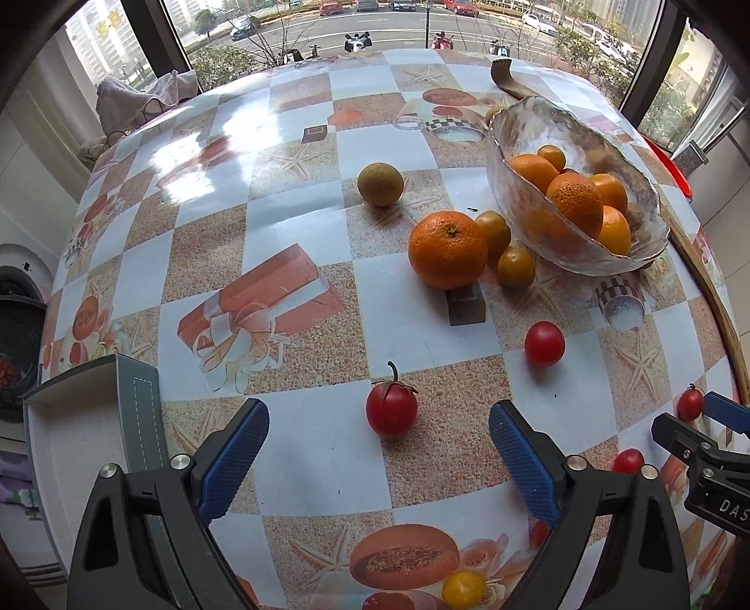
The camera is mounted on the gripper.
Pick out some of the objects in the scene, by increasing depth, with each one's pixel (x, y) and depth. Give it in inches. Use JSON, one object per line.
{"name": "red cherry tomato", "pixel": [540, 531], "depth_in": 3.8}
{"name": "brown round fruit", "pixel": [575, 197], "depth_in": 3.9}
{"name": "brown round fruit", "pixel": [405, 557], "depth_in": 4.1}
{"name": "red cherry tomato", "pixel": [391, 406], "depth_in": 4.4}
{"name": "red cherry tomato", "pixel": [544, 344], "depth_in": 4.6}
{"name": "brown round fruit", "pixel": [516, 267], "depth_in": 5.1}
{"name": "brown round fruit", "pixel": [537, 170], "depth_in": 5.1}
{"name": "brown round fruit", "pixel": [495, 229], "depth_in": 5.3}
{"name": "clear glass bowl", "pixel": [532, 123], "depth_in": 5.8}
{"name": "brown round fruit", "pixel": [379, 184], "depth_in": 5.8}
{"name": "brown round fruit", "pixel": [551, 153], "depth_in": 5.8}

